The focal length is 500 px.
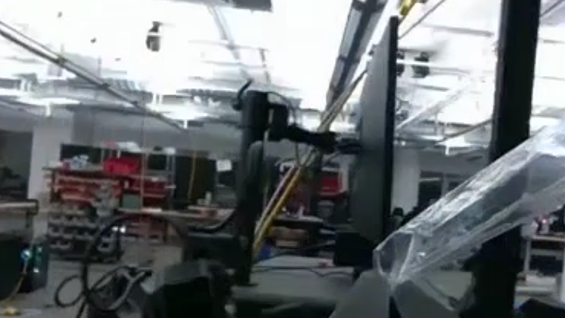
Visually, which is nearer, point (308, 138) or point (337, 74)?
point (308, 138)

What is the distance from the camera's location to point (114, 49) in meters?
5.197

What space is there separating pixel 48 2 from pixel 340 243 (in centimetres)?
494.3

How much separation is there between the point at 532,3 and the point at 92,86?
17.022ft

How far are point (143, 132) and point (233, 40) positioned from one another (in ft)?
4.281

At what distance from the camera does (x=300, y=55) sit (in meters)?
4.907

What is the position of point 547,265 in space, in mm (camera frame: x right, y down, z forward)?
(2426, 965, 4222)

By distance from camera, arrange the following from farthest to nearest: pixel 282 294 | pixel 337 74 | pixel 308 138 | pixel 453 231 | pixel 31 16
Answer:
pixel 31 16, pixel 337 74, pixel 308 138, pixel 282 294, pixel 453 231

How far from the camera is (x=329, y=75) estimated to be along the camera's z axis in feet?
15.211

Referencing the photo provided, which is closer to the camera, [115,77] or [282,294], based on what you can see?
[282,294]

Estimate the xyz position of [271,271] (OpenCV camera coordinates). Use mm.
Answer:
(-24, 268, 1172)

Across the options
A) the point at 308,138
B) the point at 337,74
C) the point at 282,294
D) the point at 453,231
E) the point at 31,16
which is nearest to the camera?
the point at 453,231

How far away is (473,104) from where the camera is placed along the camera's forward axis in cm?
453.6

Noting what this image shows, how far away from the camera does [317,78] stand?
15.771 ft

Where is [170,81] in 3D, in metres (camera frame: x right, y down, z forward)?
(-1.082, -0.749, 5.150)

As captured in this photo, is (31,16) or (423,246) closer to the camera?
(423,246)

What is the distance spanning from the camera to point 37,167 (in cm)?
530.1

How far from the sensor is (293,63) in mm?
4906

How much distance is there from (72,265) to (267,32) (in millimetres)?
3181

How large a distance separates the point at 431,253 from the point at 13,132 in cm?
584.1

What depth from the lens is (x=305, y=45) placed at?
15.828 feet

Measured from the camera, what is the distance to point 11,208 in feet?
15.799

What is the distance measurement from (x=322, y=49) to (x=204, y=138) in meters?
1.500
